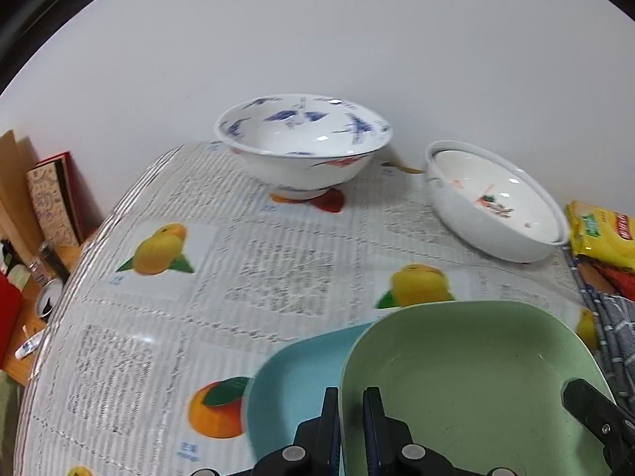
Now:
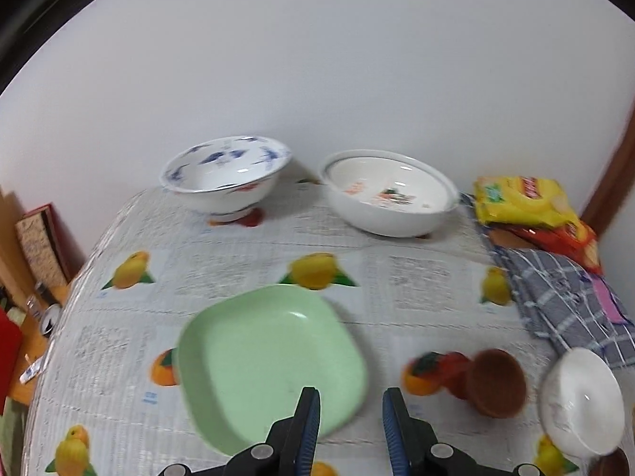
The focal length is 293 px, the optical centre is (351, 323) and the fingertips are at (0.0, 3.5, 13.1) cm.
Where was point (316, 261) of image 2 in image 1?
[422, 278]
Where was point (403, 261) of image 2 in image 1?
[512, 291]
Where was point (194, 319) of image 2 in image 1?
[276, 354]
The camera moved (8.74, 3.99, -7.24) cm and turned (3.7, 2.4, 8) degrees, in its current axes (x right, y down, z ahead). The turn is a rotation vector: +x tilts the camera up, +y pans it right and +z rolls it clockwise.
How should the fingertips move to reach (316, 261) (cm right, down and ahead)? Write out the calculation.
Same point in image 1: (422, 278)
Lens distortion: small
Corrected for the turn = (422, 278) rotated by (-3.7, -2.4, -8) degrees = (403, 289)
Disparity in x = 403 - 316 = 87 px
Pixels from centre = 403 - 351 = 52 px
Depth = (focal length · move right - pixels from centre · move ahead) / disparity = (293 · 8.74 - 52 · (-7.24)) / 87 = (2560.82 - (-376.48)) / 87 = 2937.3 / 87 = 33.8 cm
Right of the camera = (x - centre x) · depth / focal length = (316 - 351) · 33.8 / 293 = -4.0 cm
Down from the camera = (y - centre y) · depth / focal length = (261 - 323) · 33.8 / 293 = -7.2 cm
Offset = (right, down, depth) - fingertips = (-4.0, -7.2, 33.8) - (0.0, 3.5, 13.1) = (-4.0, -10.7, 20.7) cm
Would the fingertips close on that exact spot? no
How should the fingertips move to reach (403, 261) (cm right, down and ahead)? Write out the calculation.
Same point in image 1: (512, 291)
Lens distortion: too large to triangulate
Estimated depth ≈ 35.7 cm
Right of the camera ≈ 6.6 cm
Down from the camera ≈ -7.8 cm
Offset = (right, down, depth) - fingertips = (6.6, -7.8, 35.7) - (0.0, 3.5, 13.1) = (6.6, -11.3, 22.6) cm
Would the fingertips close on that exact spot? no
